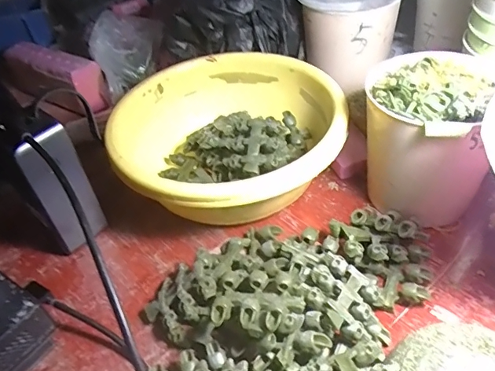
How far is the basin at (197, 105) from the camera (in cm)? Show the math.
Opposite edges: (104, 139), (346, 139)
Real size ≈ 24.9 cm
Apparent size = 346 - 104 = 242 px
Focal length ≈ 440 px
Depth = focal length × real size / apparent size = 440 × 24.9 / 242 = 45.3 cm
